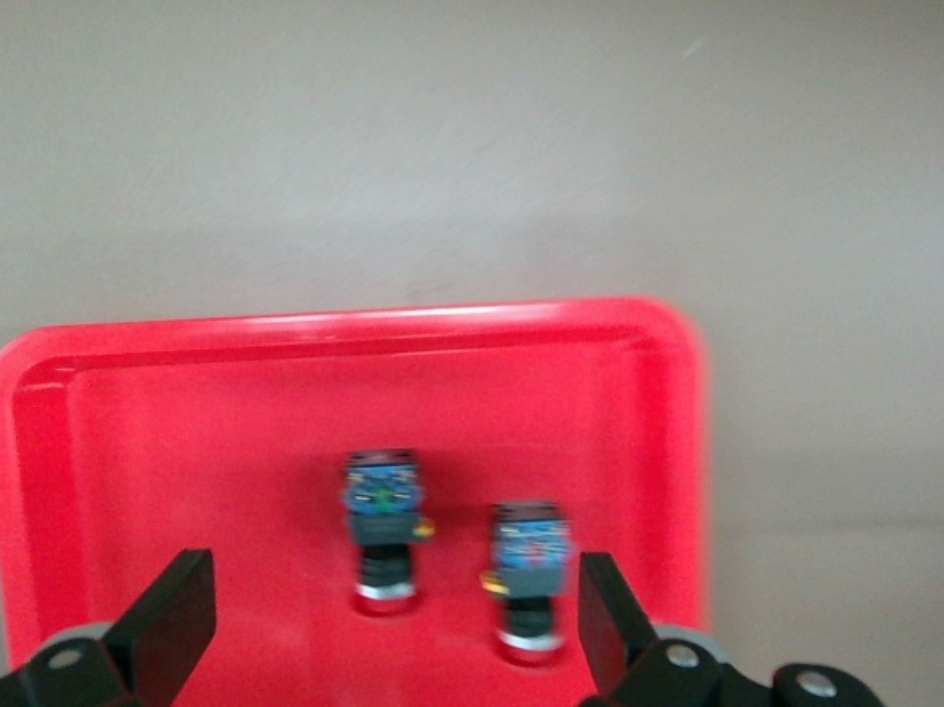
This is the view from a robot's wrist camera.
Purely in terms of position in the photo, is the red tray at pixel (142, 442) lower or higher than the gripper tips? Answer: Higher.
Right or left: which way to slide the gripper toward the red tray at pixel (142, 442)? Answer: Left.
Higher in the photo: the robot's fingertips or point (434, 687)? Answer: The robot's fingertips.
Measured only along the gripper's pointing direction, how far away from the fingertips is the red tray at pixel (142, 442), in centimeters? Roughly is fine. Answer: Roughly 14 cm.
